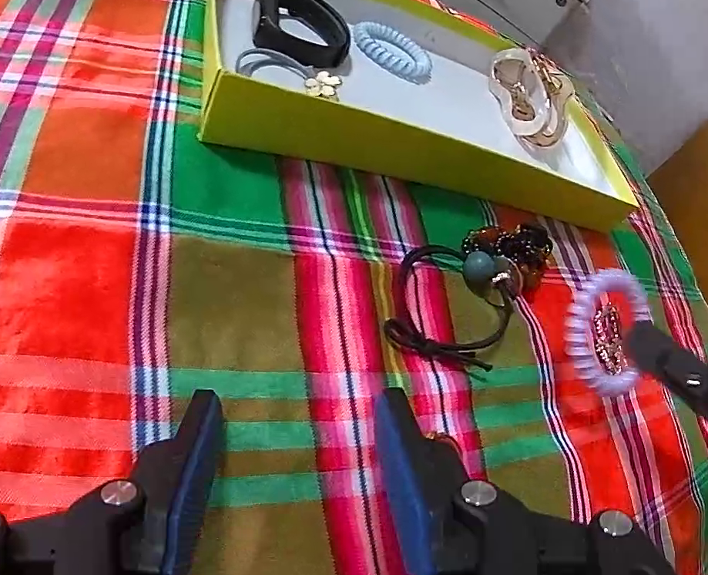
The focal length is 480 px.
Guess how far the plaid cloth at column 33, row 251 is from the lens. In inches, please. 4.6
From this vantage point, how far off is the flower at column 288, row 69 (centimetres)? 21.7
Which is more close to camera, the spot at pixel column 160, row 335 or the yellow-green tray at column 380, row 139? spot at pixel column 160, row 335
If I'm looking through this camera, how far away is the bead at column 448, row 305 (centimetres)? 18.9
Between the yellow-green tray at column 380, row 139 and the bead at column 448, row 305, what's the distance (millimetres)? 73
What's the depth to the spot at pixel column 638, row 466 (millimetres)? 205
